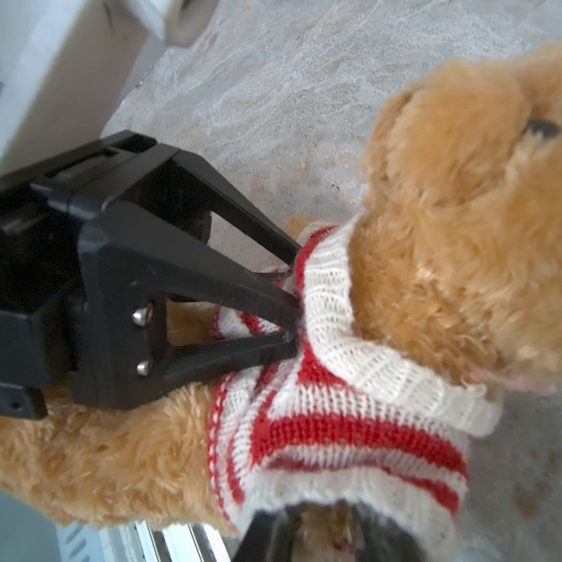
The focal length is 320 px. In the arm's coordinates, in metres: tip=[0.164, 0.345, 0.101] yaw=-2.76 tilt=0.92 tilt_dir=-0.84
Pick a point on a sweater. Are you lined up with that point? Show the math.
Sweater: pixel (338, 418)
Spot straight below the gripper: (383, 462)
Offset right in the image ≈ 0.013 m, after correcting for the viewing angle (in raw pixels, the point is left of the landing spot)
Offset up in the image ≈ 0.016 m
Image right, in the arm's axes = (cos(yaw), sin(yaw)) = (cos(-2.76), sin(-2.76)) = (-0.928, -0.372)
Image up, in the arm's axes = (-sin(yaw), cos(yaw)) = (0.372, -0.928)
Move = offset right × image right + offset up × image up = 0.013 × (-0.928, -0.372) + 0.016 × (0.372, -0.928) = (-0.006, -0.020) m
Goal = tip + move = (0.164, 0.345) + (-0.006, -0.020) = (0.158, 0.325) m
Distance to move = √((-0.006)² + (-0.020)²) = 0.021 m
Lined up (within 0.02 m)? 0.021 ≥ 0.02, so no
